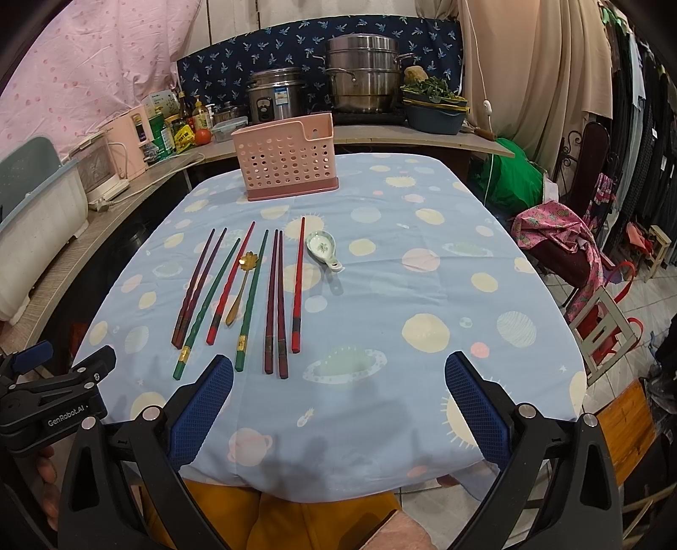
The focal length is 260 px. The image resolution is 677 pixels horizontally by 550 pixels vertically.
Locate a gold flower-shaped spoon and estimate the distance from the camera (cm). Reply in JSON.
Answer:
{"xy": [239, 290], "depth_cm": 30.9}

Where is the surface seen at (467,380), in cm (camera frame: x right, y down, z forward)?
(5.0, 3.8, 9.0)

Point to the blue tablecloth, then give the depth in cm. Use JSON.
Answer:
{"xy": [401, 296], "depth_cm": 28.0}

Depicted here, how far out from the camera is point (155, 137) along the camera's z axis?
2.233 ft

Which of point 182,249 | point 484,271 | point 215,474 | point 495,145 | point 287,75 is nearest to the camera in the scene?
point 215,474

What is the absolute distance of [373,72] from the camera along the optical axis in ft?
2.221

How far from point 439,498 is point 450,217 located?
2.953ft

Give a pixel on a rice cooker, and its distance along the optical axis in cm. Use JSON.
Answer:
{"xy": [271, 95], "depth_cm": 80.1}

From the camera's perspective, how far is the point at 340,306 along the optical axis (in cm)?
27.8

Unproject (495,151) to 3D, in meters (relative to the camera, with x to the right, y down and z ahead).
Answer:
(0.504, -0.432, 0.665)

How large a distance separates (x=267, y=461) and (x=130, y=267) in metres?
0.434

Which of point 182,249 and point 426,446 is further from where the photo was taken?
point 182,249

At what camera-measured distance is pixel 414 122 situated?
0.755 metres

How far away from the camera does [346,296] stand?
287 mm

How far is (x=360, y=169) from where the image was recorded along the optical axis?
55.4 cm

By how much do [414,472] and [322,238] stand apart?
30.2 cm

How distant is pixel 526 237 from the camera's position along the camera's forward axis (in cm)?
81.1

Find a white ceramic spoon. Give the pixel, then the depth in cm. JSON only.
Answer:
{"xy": [324, 250], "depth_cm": 34.5}

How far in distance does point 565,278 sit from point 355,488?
104.8cm

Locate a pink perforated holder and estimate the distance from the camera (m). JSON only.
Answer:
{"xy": [288, 163], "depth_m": 0.439}

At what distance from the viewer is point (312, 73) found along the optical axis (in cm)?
95.3

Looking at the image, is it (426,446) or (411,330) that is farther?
(411,330)
